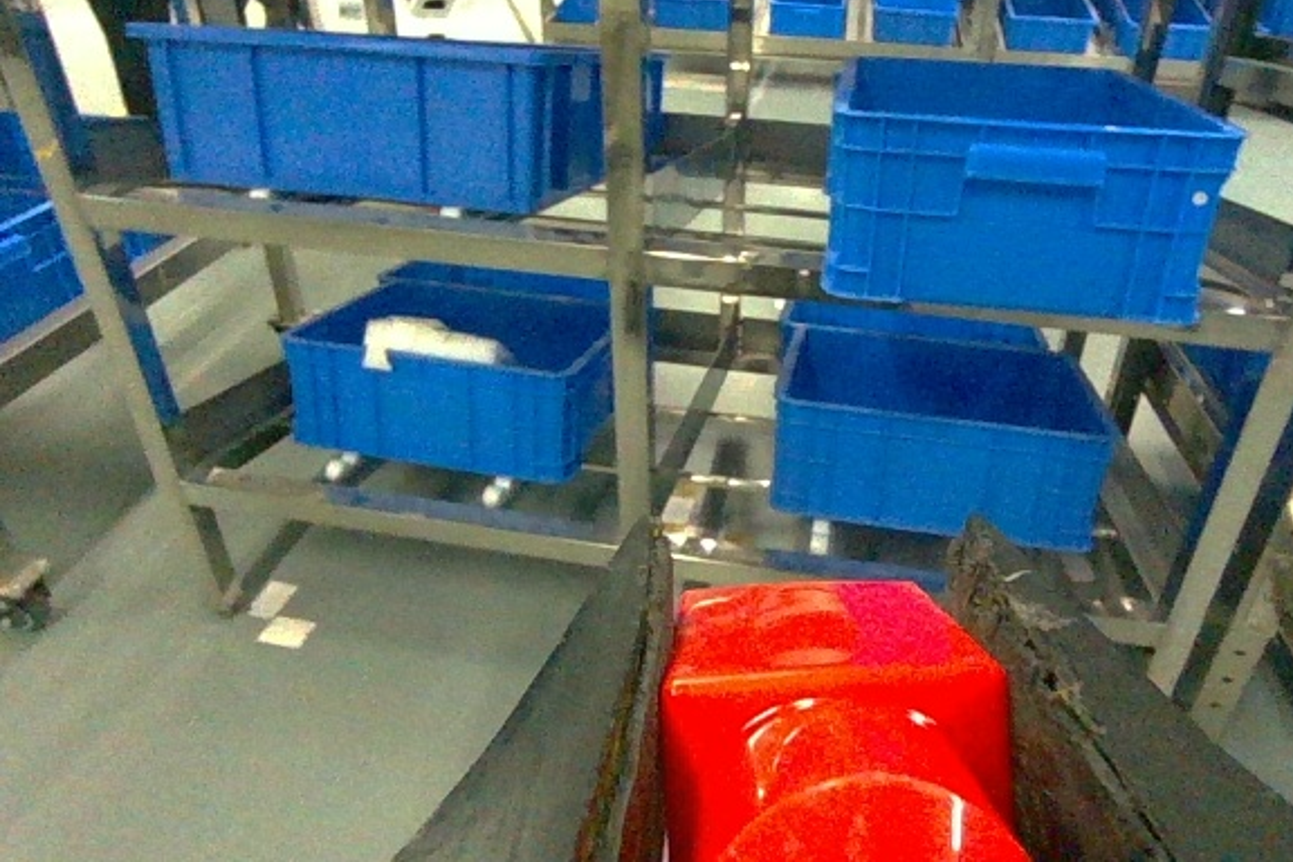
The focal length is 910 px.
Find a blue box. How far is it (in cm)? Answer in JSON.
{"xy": [905, 434], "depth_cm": 111.6}
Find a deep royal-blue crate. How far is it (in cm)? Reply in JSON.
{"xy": [485, 126], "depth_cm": 94.5}
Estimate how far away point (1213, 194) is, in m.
0.71
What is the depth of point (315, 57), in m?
0.95
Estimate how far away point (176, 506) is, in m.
1.23
